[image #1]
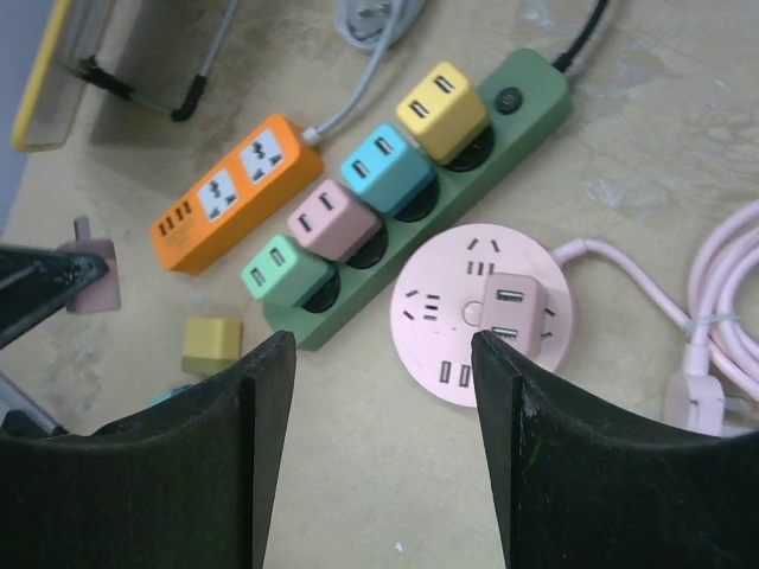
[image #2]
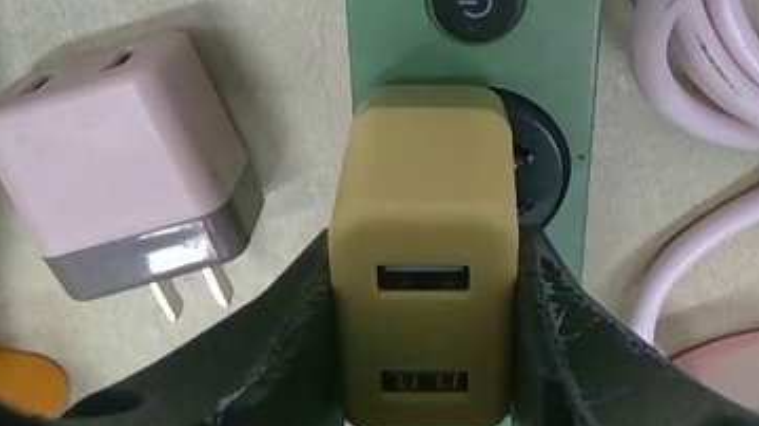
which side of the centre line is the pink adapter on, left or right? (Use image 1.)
right
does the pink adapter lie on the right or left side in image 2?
left
